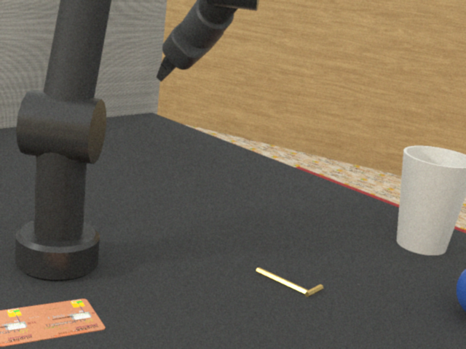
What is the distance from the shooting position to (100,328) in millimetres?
596

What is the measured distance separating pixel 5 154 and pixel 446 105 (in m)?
3.335

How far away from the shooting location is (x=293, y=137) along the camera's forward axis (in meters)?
4.396

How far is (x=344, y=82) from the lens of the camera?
417.7 centimetres

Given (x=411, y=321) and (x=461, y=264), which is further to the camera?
(x=461, y=264)

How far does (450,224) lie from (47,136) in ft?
1.512

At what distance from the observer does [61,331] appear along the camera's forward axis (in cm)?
58.5

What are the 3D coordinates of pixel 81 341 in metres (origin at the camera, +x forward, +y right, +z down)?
(0.575, -0.122, 0.134)

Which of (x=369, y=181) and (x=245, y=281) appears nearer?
(x=245, y=281)

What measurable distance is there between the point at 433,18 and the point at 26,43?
3.177 metres

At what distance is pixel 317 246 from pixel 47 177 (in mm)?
321

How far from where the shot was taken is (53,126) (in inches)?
24.62

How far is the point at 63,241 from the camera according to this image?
0.667 meters

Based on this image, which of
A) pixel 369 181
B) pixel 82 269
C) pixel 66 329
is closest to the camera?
pixel 66 329

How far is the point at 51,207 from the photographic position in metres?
0.655

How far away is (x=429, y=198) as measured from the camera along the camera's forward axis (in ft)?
2.629

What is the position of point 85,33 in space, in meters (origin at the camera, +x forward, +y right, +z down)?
(0.645, -0.133, -0.127)
